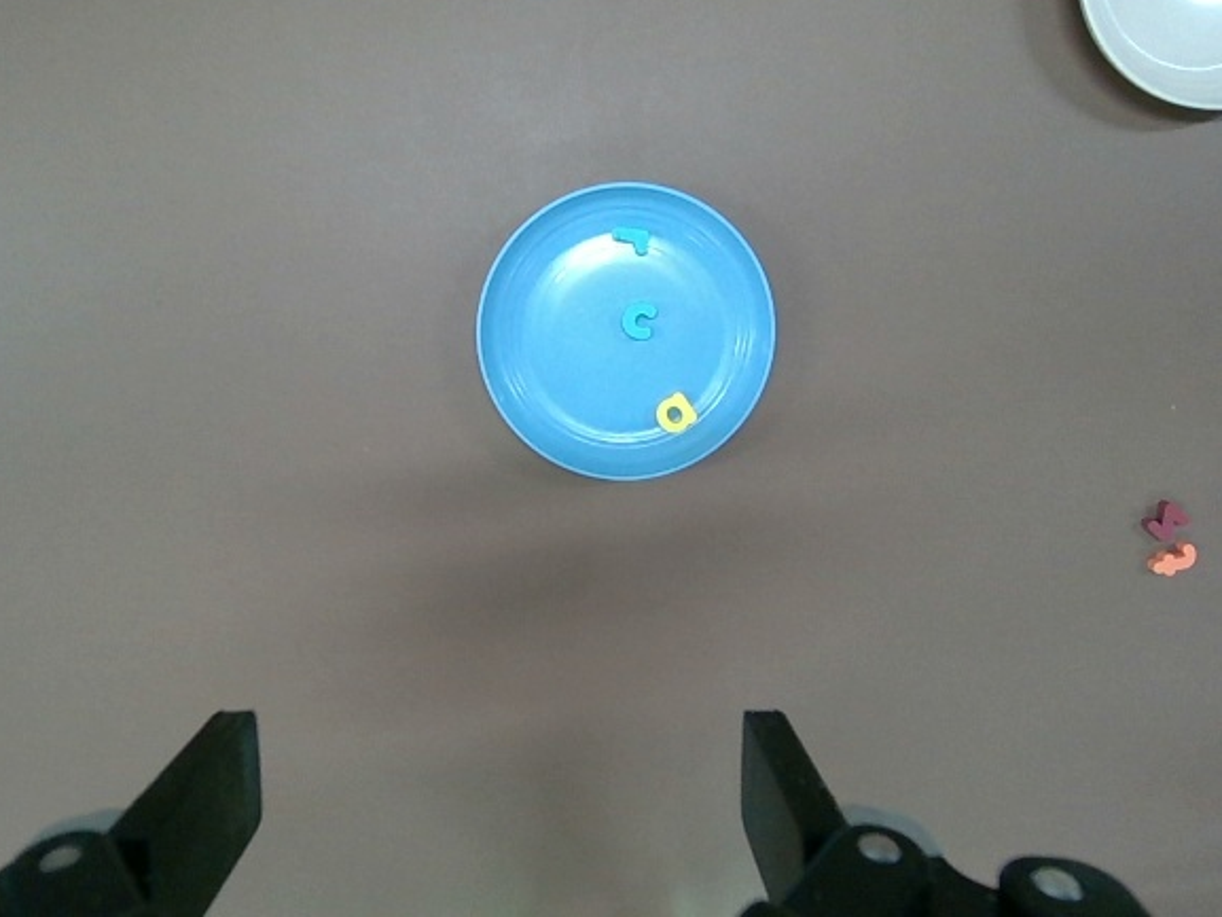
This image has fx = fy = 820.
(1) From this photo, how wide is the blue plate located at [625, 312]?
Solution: about 19.7 centimetres
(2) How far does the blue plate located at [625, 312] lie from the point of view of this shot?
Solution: about 55.9 centimetres
